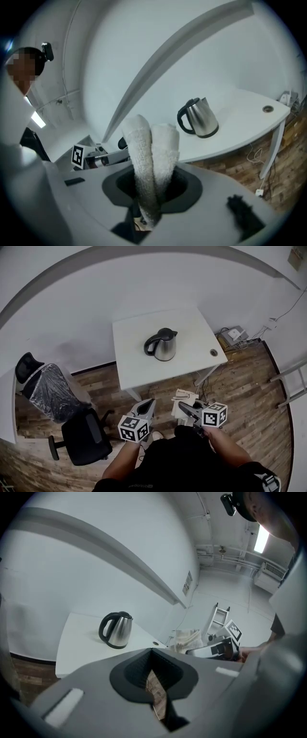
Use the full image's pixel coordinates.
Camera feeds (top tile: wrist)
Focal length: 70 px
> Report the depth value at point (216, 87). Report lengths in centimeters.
52.1 centimeters
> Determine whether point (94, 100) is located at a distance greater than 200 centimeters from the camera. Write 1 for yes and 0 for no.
0
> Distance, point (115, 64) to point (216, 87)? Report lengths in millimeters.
1176 millimeters
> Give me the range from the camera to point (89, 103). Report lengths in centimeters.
153.0 centimeters
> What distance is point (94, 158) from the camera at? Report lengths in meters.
0.150 meters
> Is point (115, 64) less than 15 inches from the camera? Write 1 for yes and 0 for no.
0
